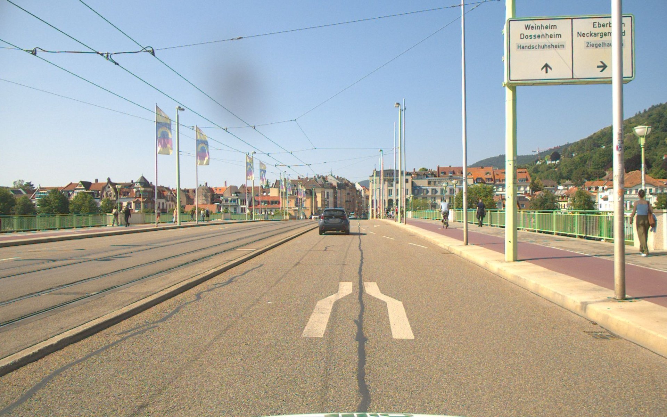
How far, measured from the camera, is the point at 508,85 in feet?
46.2

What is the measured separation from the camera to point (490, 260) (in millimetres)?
14466

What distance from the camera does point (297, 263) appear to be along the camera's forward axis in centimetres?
1549

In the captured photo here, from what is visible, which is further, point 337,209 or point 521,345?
point 337,209

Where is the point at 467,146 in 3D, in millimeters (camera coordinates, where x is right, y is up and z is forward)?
(4655, 2033, 20321)

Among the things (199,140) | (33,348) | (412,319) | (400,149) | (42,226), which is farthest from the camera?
(199,140)

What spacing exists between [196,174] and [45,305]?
51888 mm

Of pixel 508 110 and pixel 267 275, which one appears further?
pixel 508 110

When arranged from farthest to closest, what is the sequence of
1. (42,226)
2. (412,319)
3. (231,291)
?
(42,226), (231,291), (412,319)

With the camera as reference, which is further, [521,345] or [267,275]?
[267,275]

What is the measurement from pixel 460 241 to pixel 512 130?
8.46 meters

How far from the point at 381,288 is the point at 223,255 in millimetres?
7308

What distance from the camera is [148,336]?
21.9ft

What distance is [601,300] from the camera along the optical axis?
8175 mm

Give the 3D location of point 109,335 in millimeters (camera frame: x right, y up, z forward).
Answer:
(-2747, -1490, 6712)

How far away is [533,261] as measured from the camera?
13.5 meters

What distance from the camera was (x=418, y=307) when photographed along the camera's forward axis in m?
8.73

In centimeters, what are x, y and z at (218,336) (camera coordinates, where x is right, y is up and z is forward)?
(-145, -151, 675)

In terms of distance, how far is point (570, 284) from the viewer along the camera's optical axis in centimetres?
990

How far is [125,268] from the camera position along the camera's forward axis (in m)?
13.6

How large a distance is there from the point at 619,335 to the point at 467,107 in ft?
46.9

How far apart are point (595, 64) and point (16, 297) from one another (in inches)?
524

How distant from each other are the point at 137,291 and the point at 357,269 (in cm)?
589
